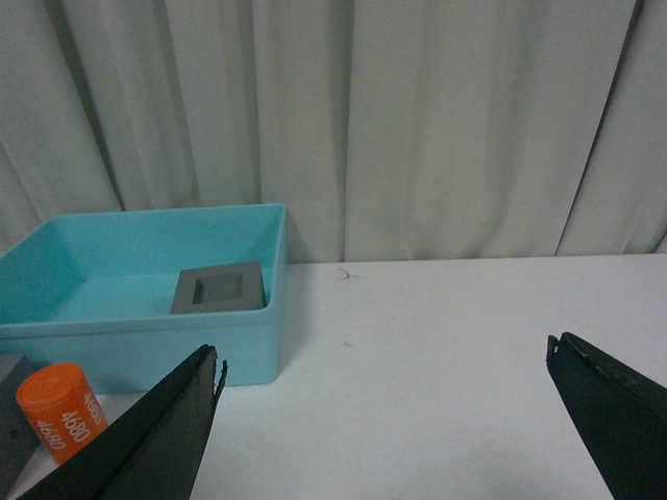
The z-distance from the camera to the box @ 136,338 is 0.376m.
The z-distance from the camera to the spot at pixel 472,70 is 0.480m.
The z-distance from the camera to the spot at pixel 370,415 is 0.394m.
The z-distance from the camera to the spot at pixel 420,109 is 0.497m.
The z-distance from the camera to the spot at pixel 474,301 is 0.538m.
